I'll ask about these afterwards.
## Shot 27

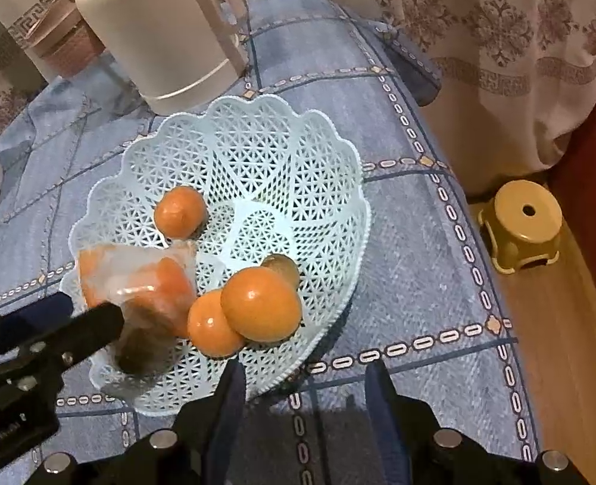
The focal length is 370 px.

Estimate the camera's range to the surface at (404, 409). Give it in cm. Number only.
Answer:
8.3
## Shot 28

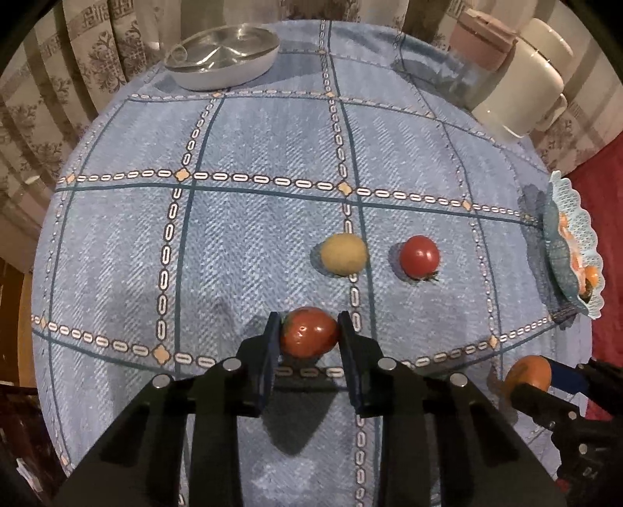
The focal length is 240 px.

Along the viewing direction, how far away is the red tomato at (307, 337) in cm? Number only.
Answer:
10.6
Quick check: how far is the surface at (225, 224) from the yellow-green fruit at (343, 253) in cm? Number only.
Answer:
8.2
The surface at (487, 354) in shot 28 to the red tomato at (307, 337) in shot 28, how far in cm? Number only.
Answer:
16.2
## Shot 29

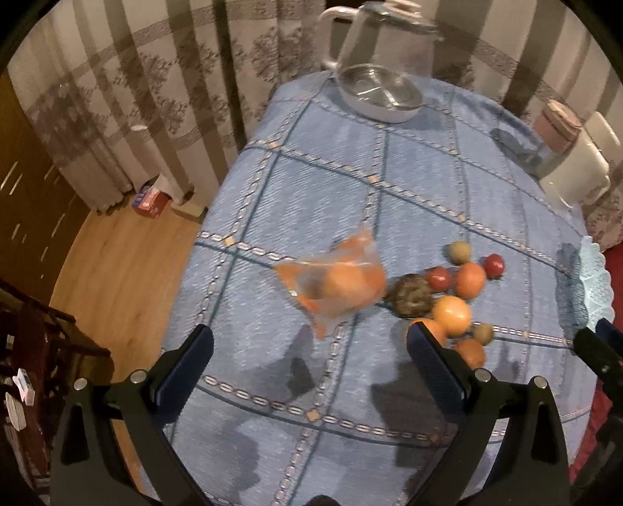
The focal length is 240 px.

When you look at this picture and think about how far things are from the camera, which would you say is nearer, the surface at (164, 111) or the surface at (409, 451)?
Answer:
surface at (409, 451)
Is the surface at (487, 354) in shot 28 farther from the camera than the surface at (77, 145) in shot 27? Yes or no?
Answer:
No
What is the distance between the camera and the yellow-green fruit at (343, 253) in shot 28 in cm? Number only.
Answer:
14.0
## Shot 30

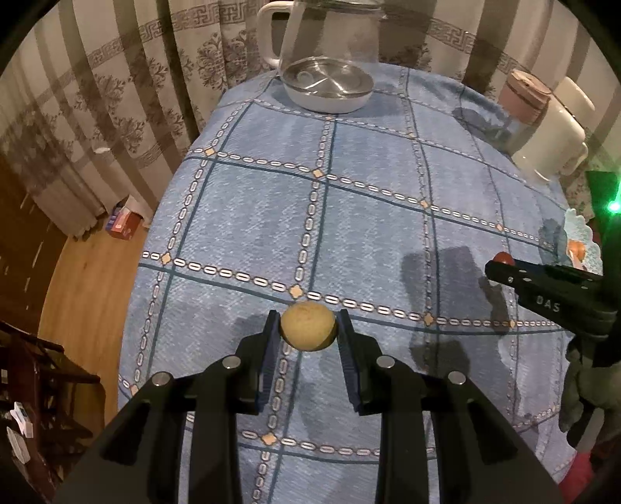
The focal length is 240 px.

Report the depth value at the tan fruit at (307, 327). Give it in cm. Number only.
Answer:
11.4
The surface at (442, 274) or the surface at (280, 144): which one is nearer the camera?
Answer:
surface at (442, 274)
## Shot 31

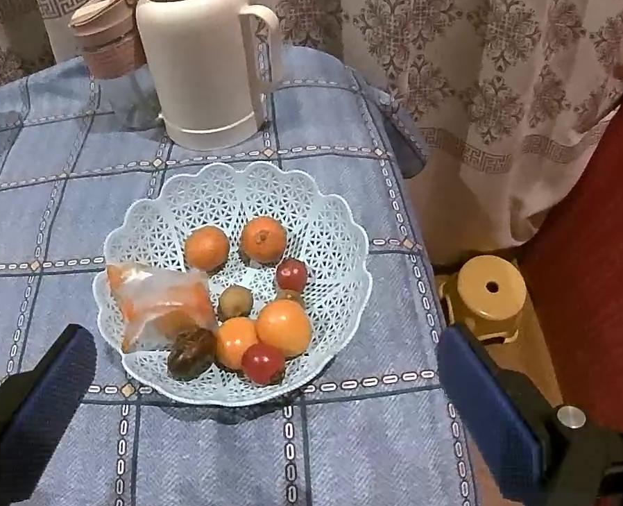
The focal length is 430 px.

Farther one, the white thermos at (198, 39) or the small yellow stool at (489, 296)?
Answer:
small yellow stool
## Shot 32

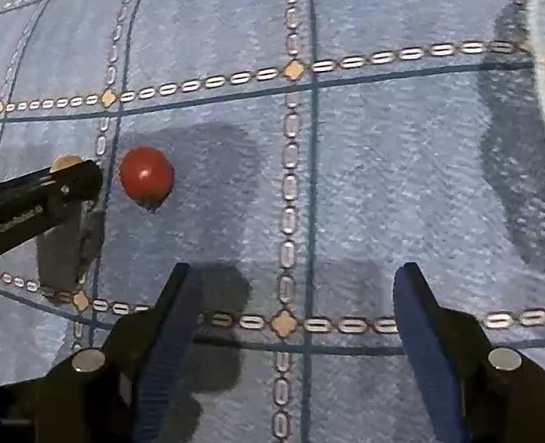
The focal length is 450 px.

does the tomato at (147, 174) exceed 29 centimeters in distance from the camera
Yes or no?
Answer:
No
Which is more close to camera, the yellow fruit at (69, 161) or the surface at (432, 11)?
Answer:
surface at (432, 11)
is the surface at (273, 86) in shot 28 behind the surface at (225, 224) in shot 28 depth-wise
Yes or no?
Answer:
Yes
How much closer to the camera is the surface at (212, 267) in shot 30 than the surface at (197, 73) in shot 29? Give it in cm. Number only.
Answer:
28.4
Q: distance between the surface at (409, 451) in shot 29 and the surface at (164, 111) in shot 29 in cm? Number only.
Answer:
88.5
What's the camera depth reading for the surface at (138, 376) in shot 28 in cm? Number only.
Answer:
11.2
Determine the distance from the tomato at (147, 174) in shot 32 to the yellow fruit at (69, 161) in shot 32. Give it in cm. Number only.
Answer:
6.4
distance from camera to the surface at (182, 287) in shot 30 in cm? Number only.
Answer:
19.1
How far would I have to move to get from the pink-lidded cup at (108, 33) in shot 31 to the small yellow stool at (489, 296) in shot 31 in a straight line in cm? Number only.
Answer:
99.0
